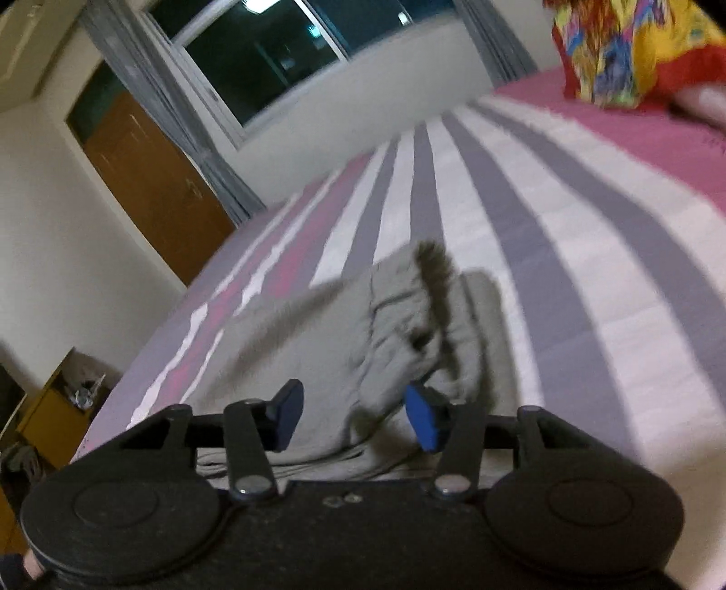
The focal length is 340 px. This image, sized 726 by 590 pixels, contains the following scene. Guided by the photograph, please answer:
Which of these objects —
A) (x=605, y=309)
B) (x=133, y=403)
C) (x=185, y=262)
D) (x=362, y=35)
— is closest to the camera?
(x=605, y=309)

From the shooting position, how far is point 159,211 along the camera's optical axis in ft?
6.599

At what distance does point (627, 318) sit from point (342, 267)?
0.350 m

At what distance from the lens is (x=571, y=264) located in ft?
0.735

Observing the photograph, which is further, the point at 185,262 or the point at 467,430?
the point at 185,262

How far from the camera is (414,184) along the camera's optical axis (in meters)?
0.548

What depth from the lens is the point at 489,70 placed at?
135.9 centimetres

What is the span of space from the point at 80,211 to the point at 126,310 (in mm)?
840

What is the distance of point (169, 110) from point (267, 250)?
154.7 centimetres

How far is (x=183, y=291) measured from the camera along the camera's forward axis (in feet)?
7.982

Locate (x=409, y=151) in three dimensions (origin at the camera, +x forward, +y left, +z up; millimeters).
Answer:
(779, -125, 401)

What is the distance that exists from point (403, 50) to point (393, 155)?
115.6cm

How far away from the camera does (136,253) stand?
210.6 cm

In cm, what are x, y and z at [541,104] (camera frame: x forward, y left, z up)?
(55.4, -40.1, 45.2)

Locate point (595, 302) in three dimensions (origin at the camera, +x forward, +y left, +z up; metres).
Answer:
(0.188, -0.161, 0.004)

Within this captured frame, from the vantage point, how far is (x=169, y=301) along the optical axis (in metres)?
2.318

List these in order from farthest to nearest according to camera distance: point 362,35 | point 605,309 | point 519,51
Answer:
1. point 362,35
2. point 519,51
3. point 605,309

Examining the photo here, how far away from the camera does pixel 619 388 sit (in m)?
0.139

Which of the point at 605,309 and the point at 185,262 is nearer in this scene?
the point at 605,309

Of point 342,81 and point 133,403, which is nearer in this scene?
point 133,403

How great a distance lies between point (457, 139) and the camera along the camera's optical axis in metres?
0.641

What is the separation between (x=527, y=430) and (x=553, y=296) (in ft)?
0.576

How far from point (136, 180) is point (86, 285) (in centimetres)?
81.6
